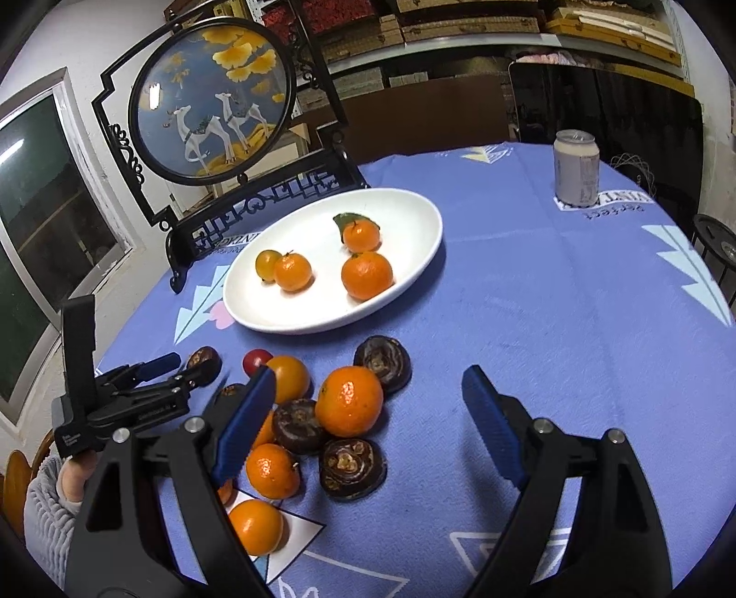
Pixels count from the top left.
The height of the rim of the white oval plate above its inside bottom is 0.030 metres.
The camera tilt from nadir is 49°.
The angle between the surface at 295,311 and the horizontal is 2°.
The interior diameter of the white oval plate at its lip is 0.247 metres.
